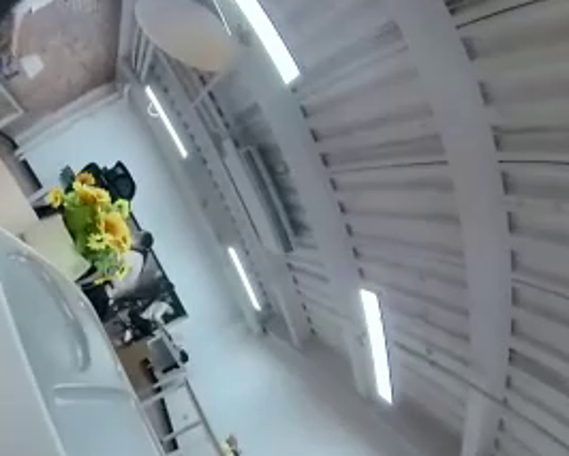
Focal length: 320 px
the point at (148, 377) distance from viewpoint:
451 centimetres
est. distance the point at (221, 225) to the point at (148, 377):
276 centimetres
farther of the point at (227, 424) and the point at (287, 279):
the point at (287, 279)
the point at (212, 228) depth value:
520 centimetres
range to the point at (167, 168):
495 centimetres
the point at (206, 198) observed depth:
518 centimetres
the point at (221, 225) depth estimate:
528 centimetres
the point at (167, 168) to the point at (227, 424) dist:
406 centimetres
